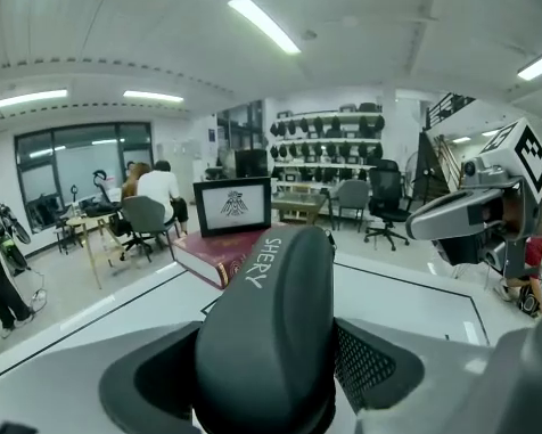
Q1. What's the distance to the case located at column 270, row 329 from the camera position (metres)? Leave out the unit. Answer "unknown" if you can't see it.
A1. 0.06

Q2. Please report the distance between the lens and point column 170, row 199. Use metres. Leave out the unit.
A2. 1.91

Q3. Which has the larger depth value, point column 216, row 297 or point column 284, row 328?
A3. point column 216, row 297

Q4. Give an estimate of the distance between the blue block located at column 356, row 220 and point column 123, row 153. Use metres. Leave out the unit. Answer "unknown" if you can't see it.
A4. unknown

